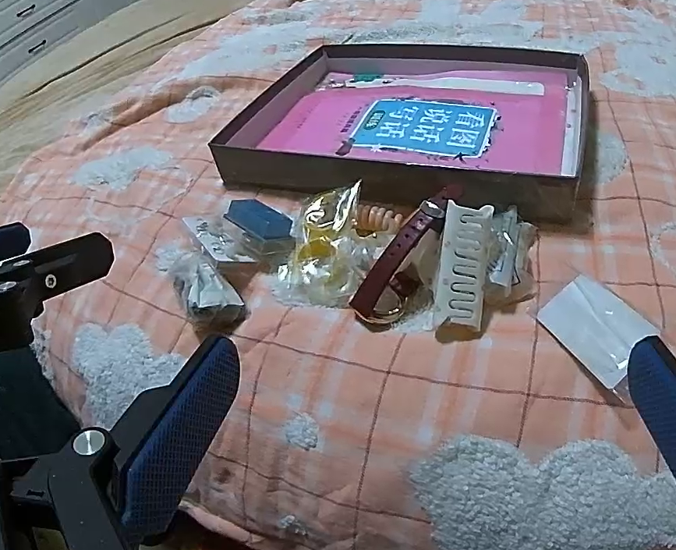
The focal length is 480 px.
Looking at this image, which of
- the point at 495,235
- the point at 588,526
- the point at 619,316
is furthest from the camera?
the point at 495,235

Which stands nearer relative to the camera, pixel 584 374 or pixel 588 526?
pixel 588 526

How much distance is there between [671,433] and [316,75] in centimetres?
53.0

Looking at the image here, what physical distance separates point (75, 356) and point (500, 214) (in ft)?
1.151

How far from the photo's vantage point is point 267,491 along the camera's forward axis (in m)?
0.272

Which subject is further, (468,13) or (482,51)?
(468,13)

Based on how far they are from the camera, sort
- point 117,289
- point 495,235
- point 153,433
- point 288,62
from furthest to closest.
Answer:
point 288,62, point 117,289, point 495,235, point 153,433

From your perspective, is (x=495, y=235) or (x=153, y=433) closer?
(x=153, y=433)

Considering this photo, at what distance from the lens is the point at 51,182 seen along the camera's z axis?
1.670 ft

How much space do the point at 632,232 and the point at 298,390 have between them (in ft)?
0.792

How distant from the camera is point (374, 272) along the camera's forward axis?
0.291 m

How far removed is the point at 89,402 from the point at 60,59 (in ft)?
3.880

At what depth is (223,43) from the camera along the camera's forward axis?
0.749 m

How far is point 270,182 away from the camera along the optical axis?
0.398 metres

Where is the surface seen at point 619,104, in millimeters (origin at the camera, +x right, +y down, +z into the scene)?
(272, -164, 387)

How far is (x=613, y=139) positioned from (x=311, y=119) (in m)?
0.293

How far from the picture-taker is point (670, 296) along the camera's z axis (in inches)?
9.33

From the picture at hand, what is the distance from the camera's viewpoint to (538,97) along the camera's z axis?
0.422 metres

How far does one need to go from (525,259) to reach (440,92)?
0.254 m

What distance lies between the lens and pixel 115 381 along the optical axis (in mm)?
328

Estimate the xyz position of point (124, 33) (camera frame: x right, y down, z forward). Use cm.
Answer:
(-61.3, -61.1, 108.8)

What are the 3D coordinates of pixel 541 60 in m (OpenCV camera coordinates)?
(0.207, -0.223, 0.429)

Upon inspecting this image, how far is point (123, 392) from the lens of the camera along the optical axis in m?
0.325
